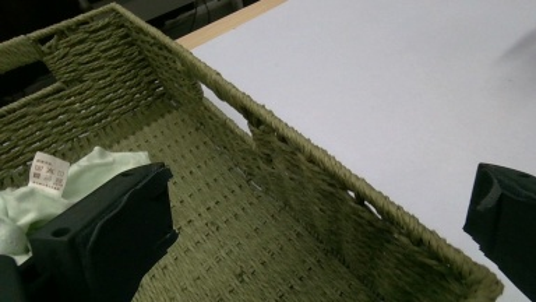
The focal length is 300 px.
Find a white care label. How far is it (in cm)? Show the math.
Location: (48, 174)
Opposite edges: (43, 189), (54, 157)
Size in pixels = √((54 - 43)² + (189 - 157)²) = 34 px
Physical size ≈ 2.2 cm
Depth = focal length · physical size / size in pixels = 300 · 2.2 / 34 = 19.4 cm
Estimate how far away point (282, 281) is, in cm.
21.6
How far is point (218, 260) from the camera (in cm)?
23.2
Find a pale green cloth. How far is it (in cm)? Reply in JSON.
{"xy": [30, 206], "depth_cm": 18.6}
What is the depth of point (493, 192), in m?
0.078
